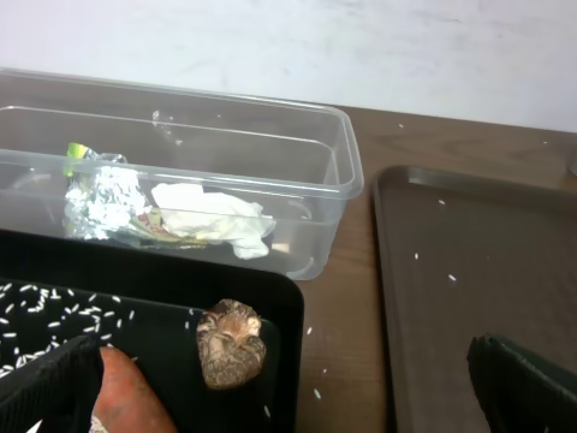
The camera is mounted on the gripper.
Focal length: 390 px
how far in front of the tool tip is the carrot seen at (130, 390), along the approach
Report lengths in centimetres.
=> Roughly 7.3 centimetres
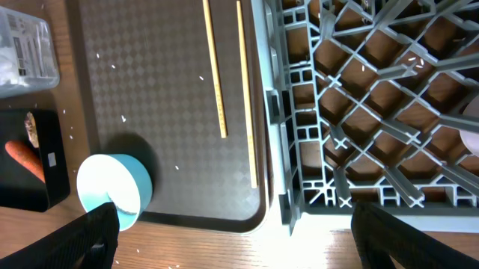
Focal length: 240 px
how far in front of the tool tip is the dishwasher rack seen at (278, 104), along the approach
Report lengths in centimetres.
=> Roughly 14.8 centimetres
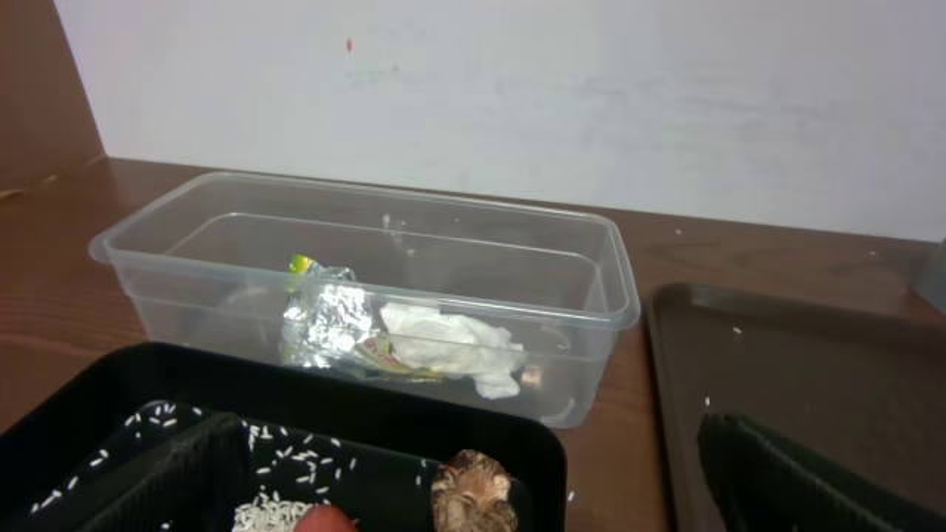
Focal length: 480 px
how far in front of the tool tip is the crumpled tissue seen at (450, 343), along the approach
Report lengths in centimetres.
=> Roughly 16.4 centimetres
